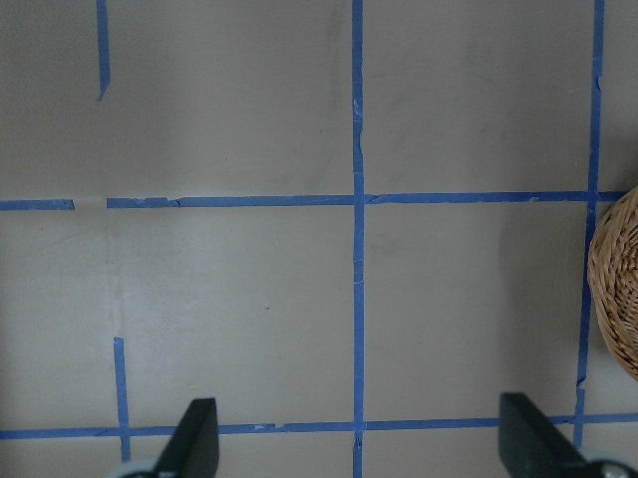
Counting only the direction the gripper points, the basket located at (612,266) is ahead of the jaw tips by 24.7 cm.
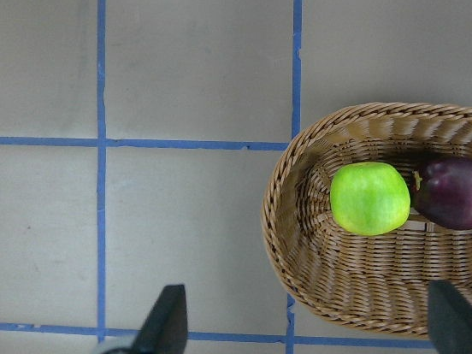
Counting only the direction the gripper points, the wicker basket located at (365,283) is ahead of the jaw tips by 28.6 cm.
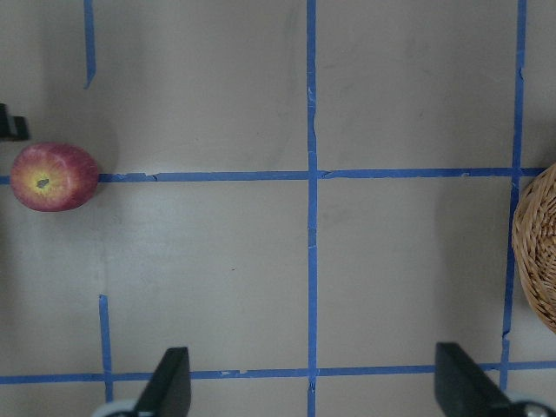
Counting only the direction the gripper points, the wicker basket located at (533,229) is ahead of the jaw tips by 24.6 cm.
